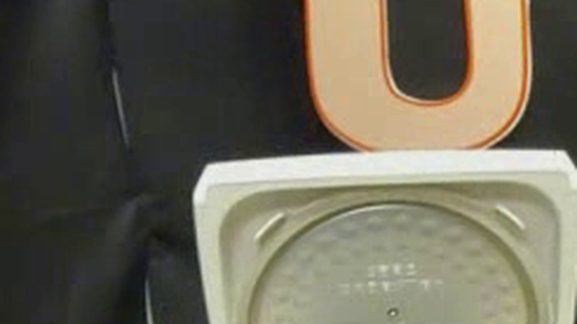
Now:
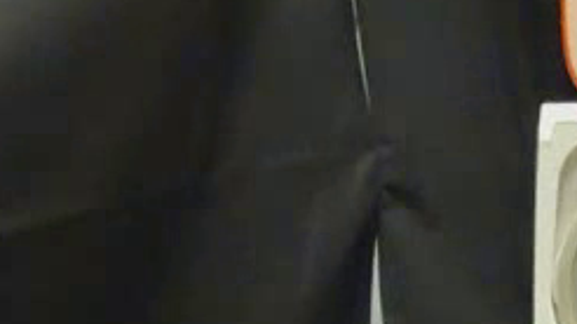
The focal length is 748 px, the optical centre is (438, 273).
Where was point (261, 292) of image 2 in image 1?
out of view
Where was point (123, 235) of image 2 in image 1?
out of view
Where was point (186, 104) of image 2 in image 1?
out of view
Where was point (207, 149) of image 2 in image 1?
out of view
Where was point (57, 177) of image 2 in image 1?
out of view
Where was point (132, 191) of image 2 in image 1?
out of view
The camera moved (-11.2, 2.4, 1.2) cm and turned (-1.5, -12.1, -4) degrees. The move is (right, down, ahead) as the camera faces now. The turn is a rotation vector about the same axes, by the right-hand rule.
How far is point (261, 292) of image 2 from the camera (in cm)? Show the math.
Match in image 1: out of view, so can't triangulate
Estimated depth ~ 90.4 cm
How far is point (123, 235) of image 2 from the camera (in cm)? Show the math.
Match in image 1: out of view, so can't triangulate
Estimated depth ~ 70.3 cm
